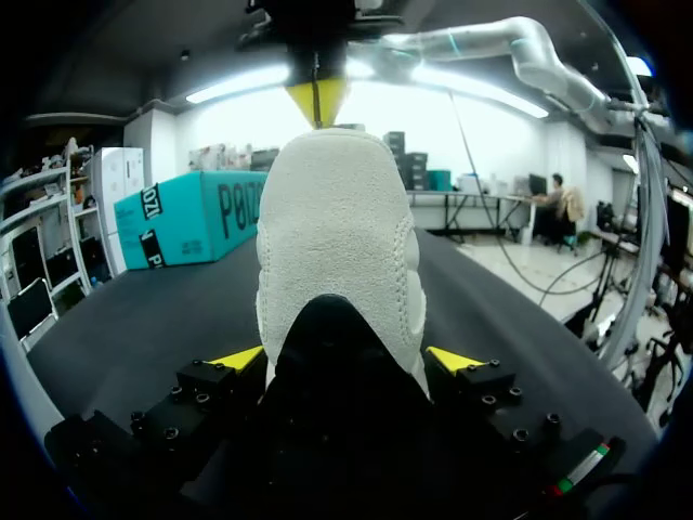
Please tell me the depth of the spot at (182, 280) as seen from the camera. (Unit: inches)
The spot at (182, 280) is at a depth of 11.0in.
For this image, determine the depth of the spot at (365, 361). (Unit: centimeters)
The estimated depth of the spot at (365, 361) from the camera is 7.0cm.
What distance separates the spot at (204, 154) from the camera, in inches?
Along the camera's viewing axis, the spot at (204, 154) is 105.9in out.
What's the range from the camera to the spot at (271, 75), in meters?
The depth of the spot at (271, 75) is 2.067m.
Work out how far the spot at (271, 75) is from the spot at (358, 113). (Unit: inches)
The segment joining the spot at (271, 75) and the spot at (358, 113) has a length of 52.0in.
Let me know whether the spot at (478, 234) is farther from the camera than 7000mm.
nope
